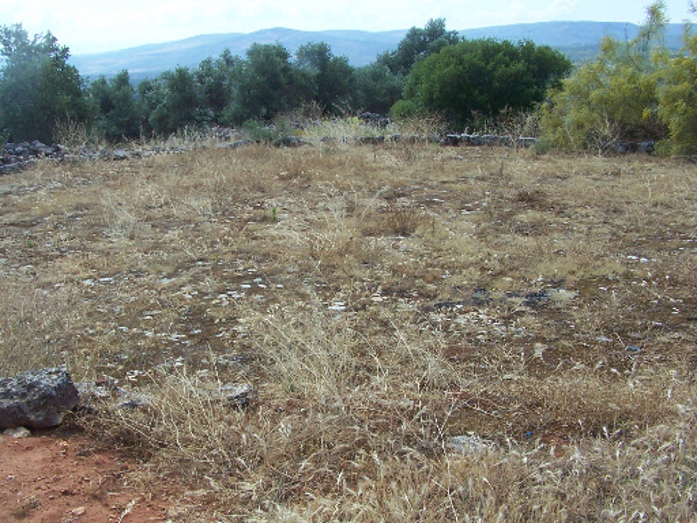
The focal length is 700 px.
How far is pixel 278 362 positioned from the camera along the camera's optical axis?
3817mm

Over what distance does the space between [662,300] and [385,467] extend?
3209 mm

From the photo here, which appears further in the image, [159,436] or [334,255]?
[334,255]

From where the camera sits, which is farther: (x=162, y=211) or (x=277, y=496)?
(x=162, y=211)

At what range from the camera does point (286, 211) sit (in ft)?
26.9

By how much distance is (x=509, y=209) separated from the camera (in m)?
8.12

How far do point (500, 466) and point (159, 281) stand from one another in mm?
3786

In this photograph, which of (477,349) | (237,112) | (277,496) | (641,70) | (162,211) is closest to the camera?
(277,496)

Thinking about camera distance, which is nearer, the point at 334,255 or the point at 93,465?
the point at 93,465

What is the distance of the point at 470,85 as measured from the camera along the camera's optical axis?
1693 centimetres

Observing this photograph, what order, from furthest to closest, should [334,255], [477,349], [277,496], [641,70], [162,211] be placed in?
[641,70]
[162,211]
[334,255]
[477,349]
[277,496]

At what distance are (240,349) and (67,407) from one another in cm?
131

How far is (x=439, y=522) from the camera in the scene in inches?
98.0

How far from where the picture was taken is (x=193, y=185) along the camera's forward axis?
9661 millimetres

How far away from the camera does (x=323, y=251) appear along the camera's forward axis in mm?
6495

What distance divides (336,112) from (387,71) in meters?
5.37

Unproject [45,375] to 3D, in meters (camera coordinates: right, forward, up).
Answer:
(-1.56, 3.45, -0.59)

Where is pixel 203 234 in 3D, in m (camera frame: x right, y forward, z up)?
(-1.54, 7.31, 0.28)

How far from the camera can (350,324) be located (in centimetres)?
482

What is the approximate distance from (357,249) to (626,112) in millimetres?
7314

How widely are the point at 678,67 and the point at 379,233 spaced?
22.1 ft

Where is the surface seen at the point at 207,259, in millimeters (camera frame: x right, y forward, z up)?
(-1329, 6480, 20)

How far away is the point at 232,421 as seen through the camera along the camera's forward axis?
3.34 m
